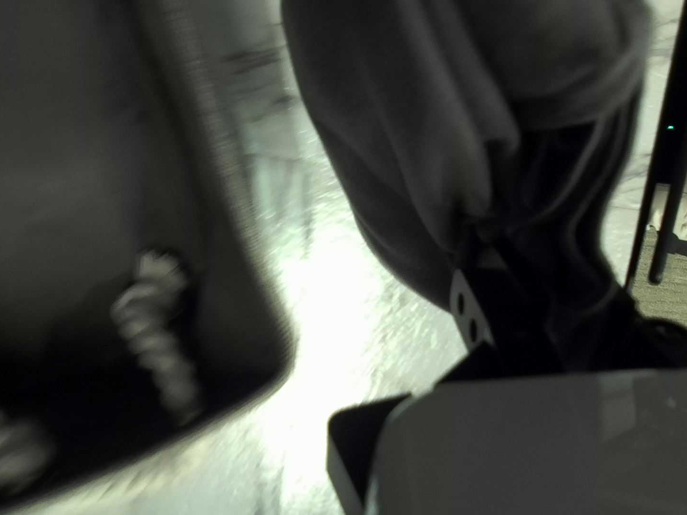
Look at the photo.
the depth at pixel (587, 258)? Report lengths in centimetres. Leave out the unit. 13.5
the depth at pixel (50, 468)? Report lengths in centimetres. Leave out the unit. 21.3
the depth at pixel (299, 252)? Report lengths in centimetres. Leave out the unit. 34.7
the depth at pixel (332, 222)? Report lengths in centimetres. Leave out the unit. 35.3
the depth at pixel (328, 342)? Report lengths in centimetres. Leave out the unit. 36.9
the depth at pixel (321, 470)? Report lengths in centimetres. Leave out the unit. 38.6
